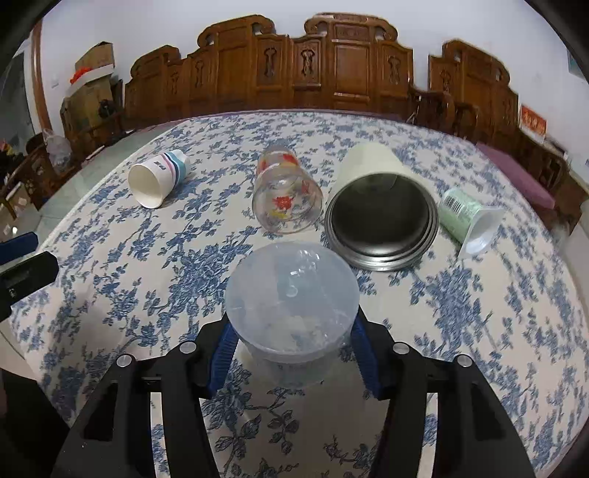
Input: Assess if the blue-flowered tablecloth at x=479, y=331 is at a larger distance from the camera than the spot at pixel x=239, y=150. Write 1 for yes and 0 for no.
Output: 0
Input: How far is the spot at pixel x=366, y=203 from the small green cup at x=468, y=217?
Output: 112 millimetres
Input: Next: the spot at pixel x=475, y=186 or the cream steel-lined tumbler, which is closer to the camera?
Output: the cream steel-lined tumbler
